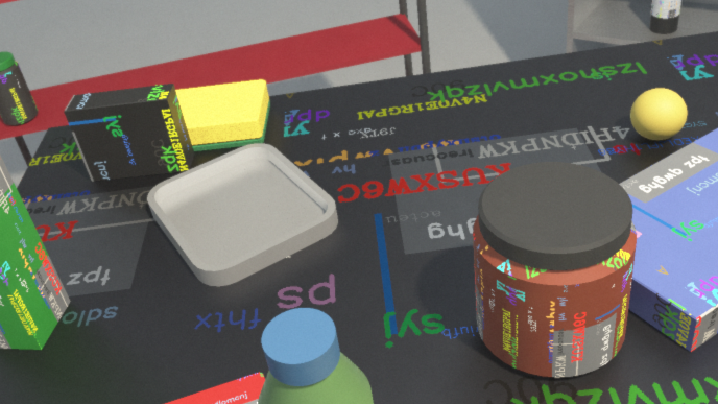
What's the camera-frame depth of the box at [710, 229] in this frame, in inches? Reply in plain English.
Estimated at 19 inches.
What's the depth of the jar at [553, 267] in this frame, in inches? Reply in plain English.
Estimated at 15 inches.
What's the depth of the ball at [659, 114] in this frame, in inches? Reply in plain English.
Estimated at 23 inches.
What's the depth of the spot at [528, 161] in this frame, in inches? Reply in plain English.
Estimated at 24 inches.
